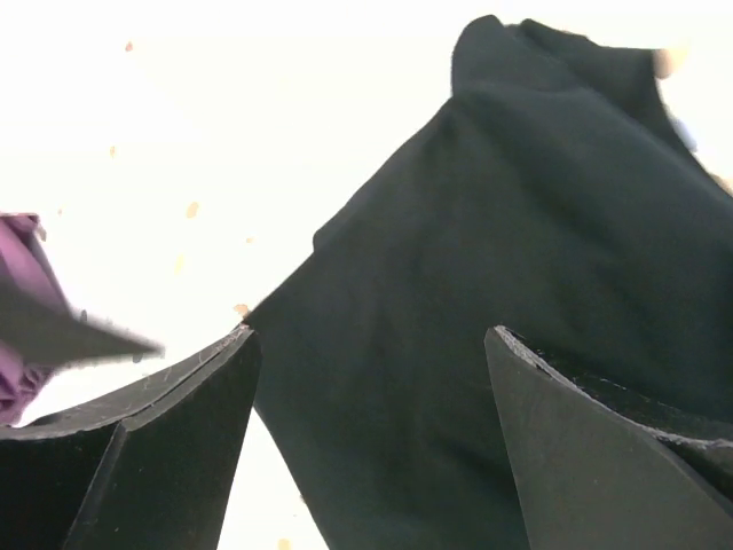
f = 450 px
- How far back from the lens is the black fabric at x=493, y=251 in millimeters? Roughly is fine. Say it as you would aloud.
- one hundred eighty-eight millimetres
- What's the range from the camera to the point at x=333, y=378 in millimeters? Roughly is fine. Say it as you would aloud.
- two hundred twenty-nine millimetres
- For the point at x=285, y=115 and the point at x=693, y=392, how much farther from the camera is the first in millimeters? Roughly is fine. Say it as you would aloud.
- one hundred thirty-eight millimetres
